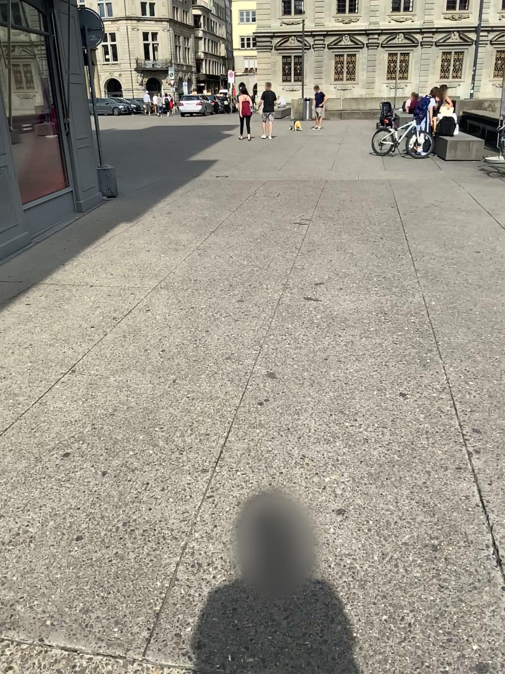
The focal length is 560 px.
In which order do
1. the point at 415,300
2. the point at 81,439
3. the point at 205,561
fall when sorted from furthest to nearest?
the point at 415,300, the point at 81,439, the point at 205,561

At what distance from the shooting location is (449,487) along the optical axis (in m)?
2.38

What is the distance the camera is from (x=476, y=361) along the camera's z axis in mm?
3516

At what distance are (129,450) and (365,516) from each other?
1149 millimetres

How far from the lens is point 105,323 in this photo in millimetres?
4215

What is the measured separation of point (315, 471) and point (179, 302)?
2.39 metres

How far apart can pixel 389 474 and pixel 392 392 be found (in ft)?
2.46

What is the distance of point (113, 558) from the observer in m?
2.06

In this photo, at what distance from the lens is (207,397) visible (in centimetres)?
316

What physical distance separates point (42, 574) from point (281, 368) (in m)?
1.84

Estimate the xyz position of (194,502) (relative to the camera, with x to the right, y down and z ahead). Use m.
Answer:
(-0.24, 0.72, 2.34)

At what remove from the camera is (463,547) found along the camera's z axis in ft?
6.78

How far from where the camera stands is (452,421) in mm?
2848

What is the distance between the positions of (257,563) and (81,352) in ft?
7.25

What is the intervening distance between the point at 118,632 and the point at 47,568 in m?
0.41

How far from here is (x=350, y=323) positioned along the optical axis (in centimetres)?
408

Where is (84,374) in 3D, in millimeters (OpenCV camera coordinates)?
(-1039, 275, 3482)

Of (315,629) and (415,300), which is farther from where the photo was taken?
(415,300)

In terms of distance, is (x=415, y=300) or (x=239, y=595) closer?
(x=239, y=595)

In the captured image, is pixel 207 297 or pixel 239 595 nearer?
pixel 239 595

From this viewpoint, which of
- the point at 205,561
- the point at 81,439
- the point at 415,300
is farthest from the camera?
the point at 415,300

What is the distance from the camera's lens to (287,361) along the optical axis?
11.7 feet

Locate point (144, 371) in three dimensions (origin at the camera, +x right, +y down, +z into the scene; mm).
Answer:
(-662, 258, 3479)
